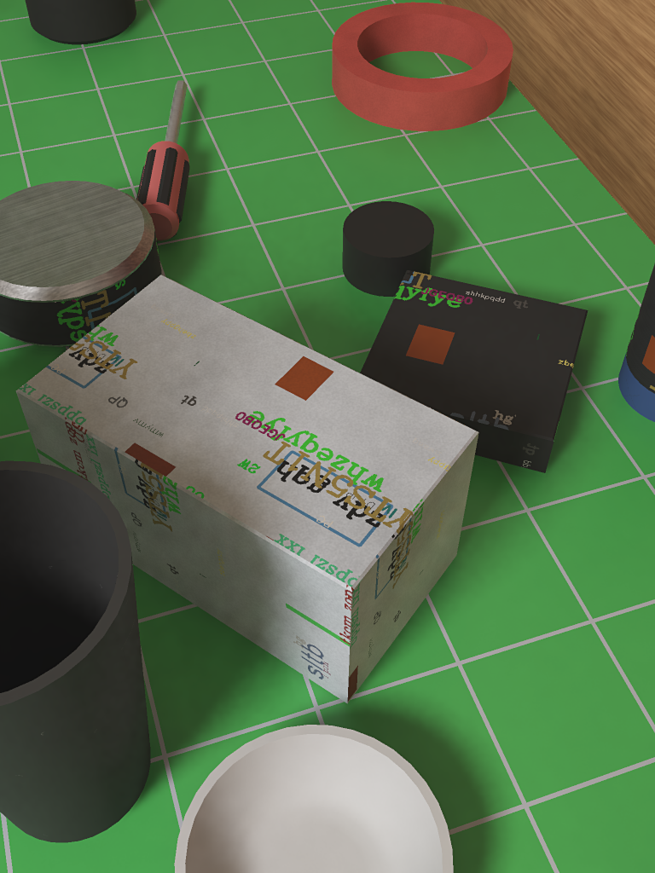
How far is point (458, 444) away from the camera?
12.25 inches

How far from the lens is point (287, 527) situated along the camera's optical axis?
29.0 centimetres

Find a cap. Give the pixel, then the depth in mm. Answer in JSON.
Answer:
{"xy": [385, 245], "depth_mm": 453}

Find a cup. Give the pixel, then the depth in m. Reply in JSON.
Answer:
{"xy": [97, 690], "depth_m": 0.234}

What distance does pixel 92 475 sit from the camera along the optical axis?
334 millimetres

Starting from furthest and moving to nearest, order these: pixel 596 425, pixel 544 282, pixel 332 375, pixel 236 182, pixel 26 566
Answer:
1. pixel 236 182
2. pixel 544 282
3. pixel 596 425
4. pixel 332 375
5. pixel 26 566

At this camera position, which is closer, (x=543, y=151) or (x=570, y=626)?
(x=570, y=626)

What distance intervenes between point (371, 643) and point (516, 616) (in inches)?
2.46

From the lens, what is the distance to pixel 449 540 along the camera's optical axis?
0.348 meters

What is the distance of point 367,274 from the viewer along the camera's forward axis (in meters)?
0.459

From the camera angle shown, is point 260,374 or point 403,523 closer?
point 403,523

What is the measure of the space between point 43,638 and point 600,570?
0.657 ft

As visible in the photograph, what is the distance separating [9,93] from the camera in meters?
0.583

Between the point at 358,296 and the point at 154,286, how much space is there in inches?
5.19

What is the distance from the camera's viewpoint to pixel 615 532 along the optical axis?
377mm

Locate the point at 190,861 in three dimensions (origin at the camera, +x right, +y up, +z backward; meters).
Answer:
(-0.039, -0.121, -0.279)

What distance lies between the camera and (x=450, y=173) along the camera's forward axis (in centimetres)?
53.1

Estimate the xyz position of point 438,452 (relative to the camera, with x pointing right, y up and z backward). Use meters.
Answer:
(0.035, -0.005, -0.309)

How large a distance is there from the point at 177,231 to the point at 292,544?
260mm
